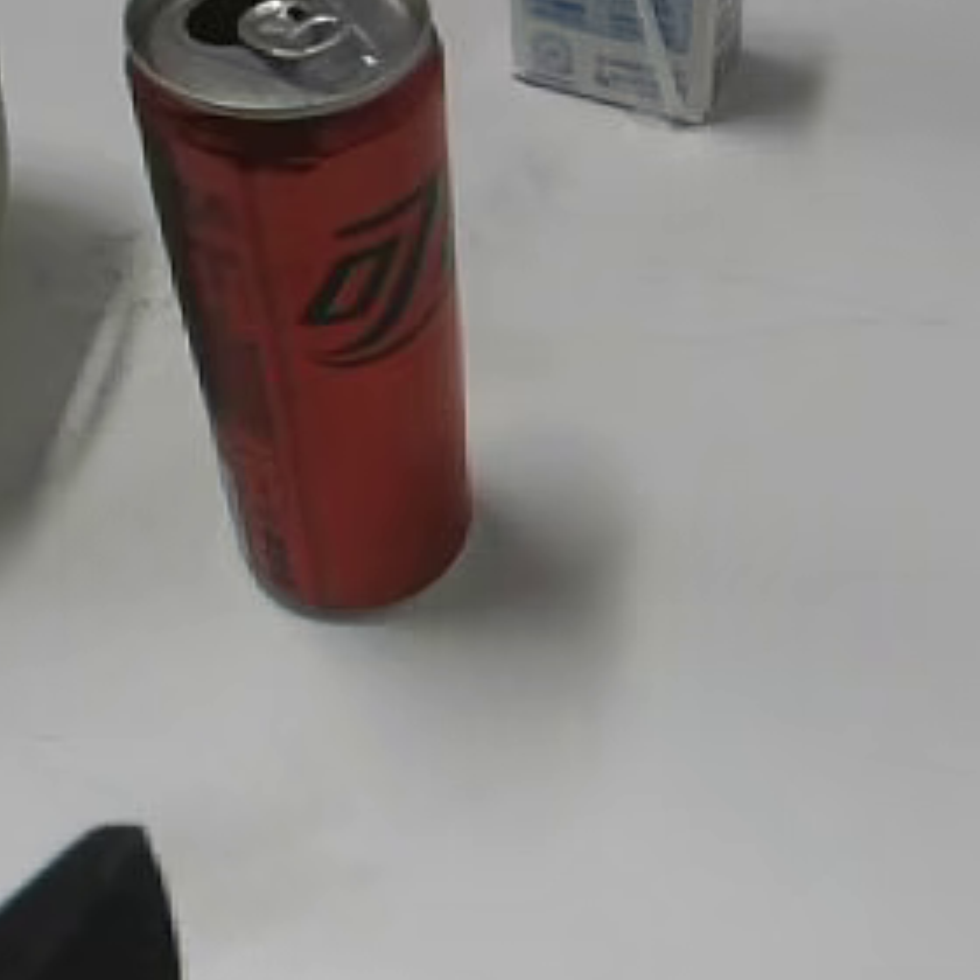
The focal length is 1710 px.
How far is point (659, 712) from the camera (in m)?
0.361
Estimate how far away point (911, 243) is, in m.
0.456
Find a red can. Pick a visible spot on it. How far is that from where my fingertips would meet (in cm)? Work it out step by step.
Where the fingertips would meet: pixel (628, 959), depth ≈ 12.1 cm
Red can: pixel (281, 50), depth ≈ 28.7 cm
Forward = object depth - fingertip depth = 28.7 - 12.1 = 16.6 cm
Right of the fingertips ≈ -5.9 cm
Down from the fingertips ≈ -11.7 cm
Total distance = √(forward² + right² + down²) = √(16.6² + (-5.9)² + (-11.7)²) = 21.1 cm
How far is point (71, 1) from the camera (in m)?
0.535
